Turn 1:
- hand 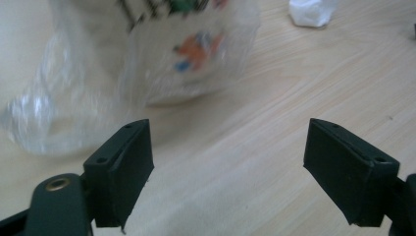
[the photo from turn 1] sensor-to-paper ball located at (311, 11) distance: 28.8 centimetres
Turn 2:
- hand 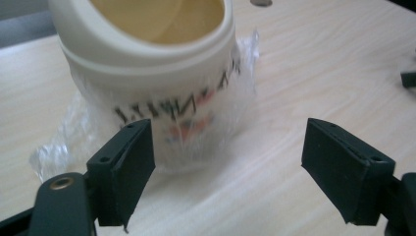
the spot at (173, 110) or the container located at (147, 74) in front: the container located at (147, 74)
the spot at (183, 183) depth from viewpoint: 23.0 centimetres
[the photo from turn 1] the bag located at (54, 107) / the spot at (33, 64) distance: 7.9 centimetres
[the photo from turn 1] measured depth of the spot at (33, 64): 23.6 centimetres
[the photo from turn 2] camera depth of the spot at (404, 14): 43.5 centimetres
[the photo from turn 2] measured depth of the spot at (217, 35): 14.8 centimetres
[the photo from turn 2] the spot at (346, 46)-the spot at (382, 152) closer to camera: the spot at (382, 152)
